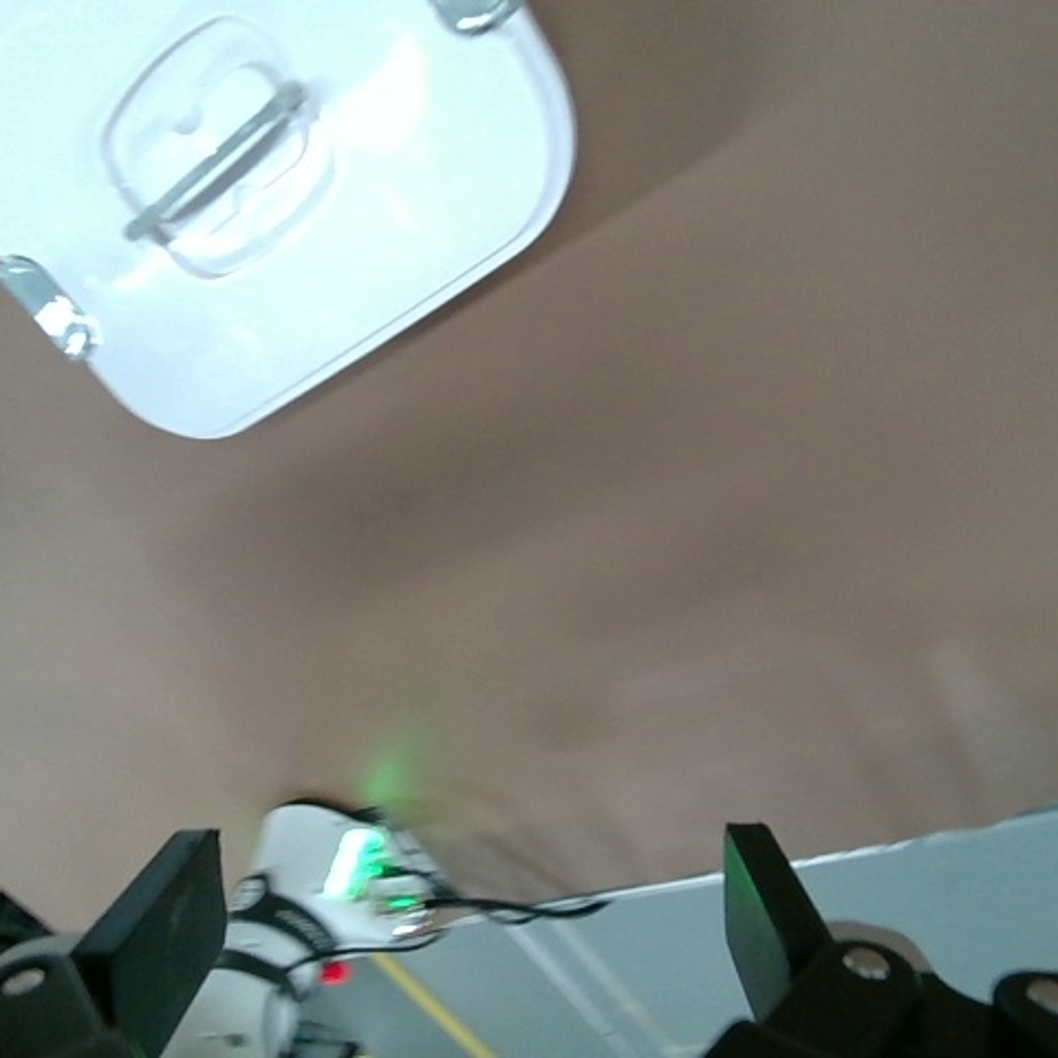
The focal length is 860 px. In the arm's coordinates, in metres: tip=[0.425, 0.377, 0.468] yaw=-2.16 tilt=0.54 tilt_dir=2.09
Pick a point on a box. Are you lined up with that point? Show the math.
Box: at (250, 188)
Where the gripper would land: (692, 224)
Offset right in the image ≈ -0.217 m
Offset up in the image ≈ 0.044 m
Image right, in the arm's axes = (cos(yaw), sin(yaw)) = (cos(-2.16), sin(-2.16)) = (-0.556, -0.831)
Image up, in the arm's axes = (-sin(yaw), cos(yaw)) = (0.831, -0.556)
Move = offset right * image right + offset up * image up = -0.217 * (-0.556, -0.831) + 0.044 * (0.831, -0.556) = (0.157, 0.156) m
Target = tip + move = (0.425, 0.377) + (0.157, 0.156) = (0.582, 0.533) m
Distance to move = sqrt(0.157^2 + 0.156^2) = 0.221 m
Lined up (within 0.02 m)? 0.221 >= 0.02, so no
